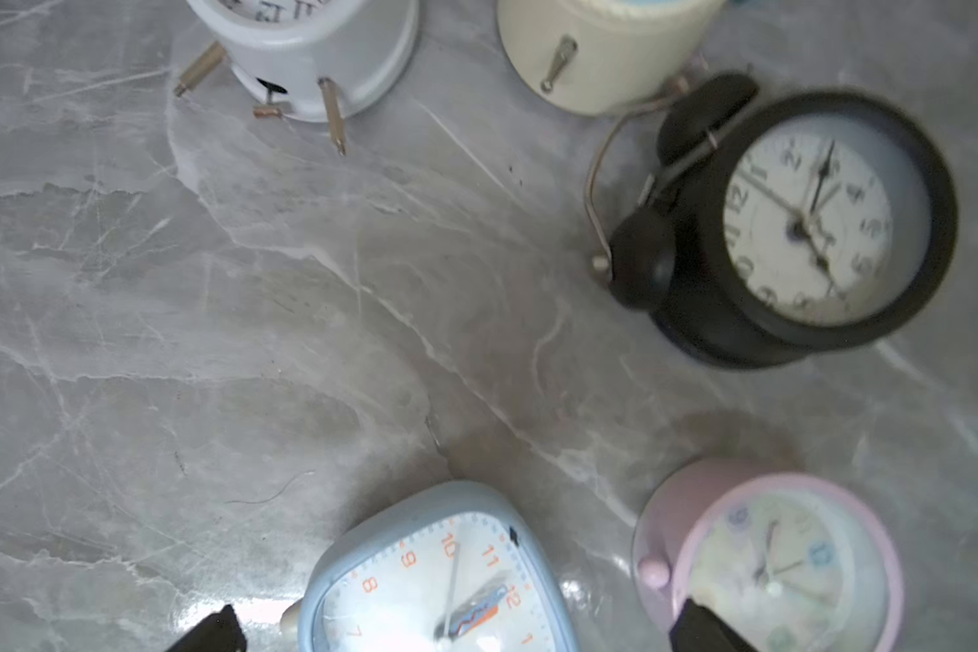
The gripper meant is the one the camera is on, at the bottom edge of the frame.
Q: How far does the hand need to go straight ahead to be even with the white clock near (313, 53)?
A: 4.9 inches
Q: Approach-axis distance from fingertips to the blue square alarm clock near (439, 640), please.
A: 1.7 inches
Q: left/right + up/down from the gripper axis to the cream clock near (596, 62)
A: 2.1 inches to the right, then 4.6 inches up
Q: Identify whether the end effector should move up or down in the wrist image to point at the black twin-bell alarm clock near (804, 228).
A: up
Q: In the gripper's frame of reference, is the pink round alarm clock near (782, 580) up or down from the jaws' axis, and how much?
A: 2.0 inches down
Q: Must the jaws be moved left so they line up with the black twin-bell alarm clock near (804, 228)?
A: no
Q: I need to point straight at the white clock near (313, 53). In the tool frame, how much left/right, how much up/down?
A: 1.9 inches to the left, then 4.6 inches up
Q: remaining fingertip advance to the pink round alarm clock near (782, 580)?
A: 2.4 inches
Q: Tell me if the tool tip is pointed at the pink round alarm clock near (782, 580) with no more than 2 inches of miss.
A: no
